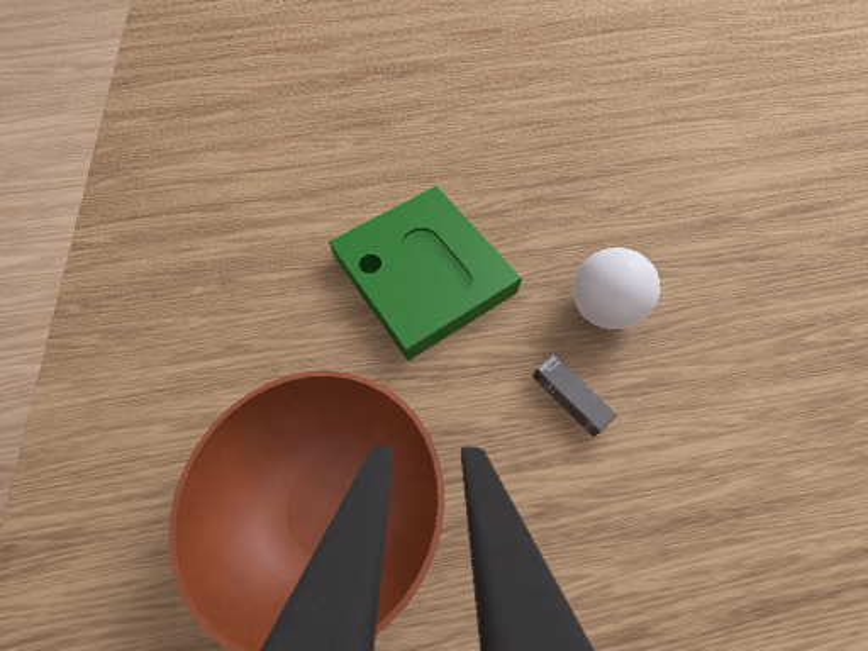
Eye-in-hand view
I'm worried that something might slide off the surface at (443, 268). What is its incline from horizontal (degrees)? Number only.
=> 0
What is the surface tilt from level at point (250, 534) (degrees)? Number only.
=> 43
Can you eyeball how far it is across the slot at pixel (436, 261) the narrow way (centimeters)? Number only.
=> 2.7
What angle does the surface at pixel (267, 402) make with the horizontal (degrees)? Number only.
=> 77
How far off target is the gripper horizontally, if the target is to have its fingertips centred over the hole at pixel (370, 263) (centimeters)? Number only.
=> 15.8
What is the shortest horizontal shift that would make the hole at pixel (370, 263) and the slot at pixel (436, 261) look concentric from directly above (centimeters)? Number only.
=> 4.5
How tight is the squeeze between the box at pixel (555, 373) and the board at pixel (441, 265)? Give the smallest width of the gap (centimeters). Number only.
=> 5.3
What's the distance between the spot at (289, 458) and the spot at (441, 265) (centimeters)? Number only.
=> 15.6
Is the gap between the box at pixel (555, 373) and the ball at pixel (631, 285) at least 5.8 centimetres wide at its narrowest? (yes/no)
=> No.
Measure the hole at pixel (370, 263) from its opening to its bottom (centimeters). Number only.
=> 1.6
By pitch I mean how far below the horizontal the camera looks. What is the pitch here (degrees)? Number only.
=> 63
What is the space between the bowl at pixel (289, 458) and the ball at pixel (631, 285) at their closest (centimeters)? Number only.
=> 12.8
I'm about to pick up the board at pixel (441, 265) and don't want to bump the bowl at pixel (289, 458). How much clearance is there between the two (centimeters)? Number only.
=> 4.1
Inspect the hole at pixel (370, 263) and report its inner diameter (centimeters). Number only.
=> 1.6
